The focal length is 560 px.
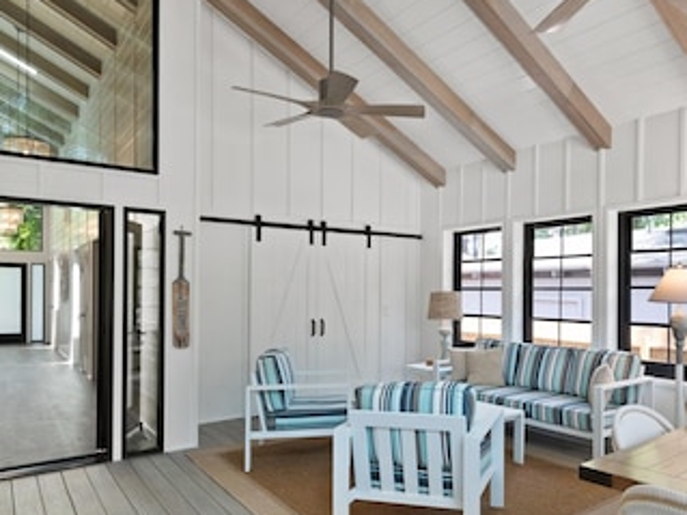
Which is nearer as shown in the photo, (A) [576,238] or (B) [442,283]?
(A) [576,238]

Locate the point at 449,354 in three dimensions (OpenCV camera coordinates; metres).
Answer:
(1.21, 1.08, 6.11)

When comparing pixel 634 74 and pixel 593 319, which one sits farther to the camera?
pixel 593 319

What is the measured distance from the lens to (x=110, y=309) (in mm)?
5034

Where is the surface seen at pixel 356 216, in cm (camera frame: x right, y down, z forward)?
(24, -51, 732)

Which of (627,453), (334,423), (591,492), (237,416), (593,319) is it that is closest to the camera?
(627,453)

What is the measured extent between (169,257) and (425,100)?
9.59ft

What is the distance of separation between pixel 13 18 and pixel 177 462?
3.84 metres

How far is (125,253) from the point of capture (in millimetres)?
5116

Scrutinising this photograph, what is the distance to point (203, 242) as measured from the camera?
637 centimetres

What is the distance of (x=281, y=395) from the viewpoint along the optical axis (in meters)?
4.69

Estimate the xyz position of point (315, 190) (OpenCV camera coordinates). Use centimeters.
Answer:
(-26, -80, 705)

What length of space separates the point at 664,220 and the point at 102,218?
4942 mm

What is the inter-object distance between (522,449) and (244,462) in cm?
225

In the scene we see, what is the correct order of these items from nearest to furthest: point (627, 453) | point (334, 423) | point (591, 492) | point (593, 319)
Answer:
point (627, 453)
point (591, 492)
point (334, 423)
point (593, 319)

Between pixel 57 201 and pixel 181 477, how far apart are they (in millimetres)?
2327

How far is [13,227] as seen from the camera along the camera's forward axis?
12520 millimetres

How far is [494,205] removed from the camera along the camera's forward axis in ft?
21.5

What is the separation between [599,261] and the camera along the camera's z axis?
527cm

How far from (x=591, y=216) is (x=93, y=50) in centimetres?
495

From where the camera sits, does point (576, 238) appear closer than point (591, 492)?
No

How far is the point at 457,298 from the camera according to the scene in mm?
6254

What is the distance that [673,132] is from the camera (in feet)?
15.2
